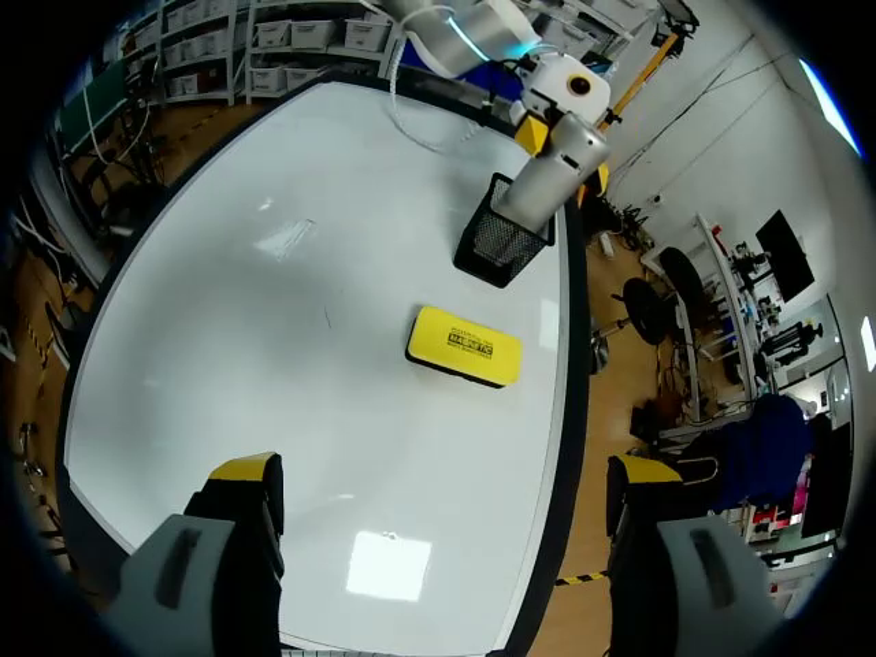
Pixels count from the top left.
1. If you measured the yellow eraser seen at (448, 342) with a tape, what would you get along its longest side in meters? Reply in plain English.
Around 0.110 m long.
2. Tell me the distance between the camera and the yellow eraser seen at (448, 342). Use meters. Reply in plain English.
Estimated at 0.267 m.
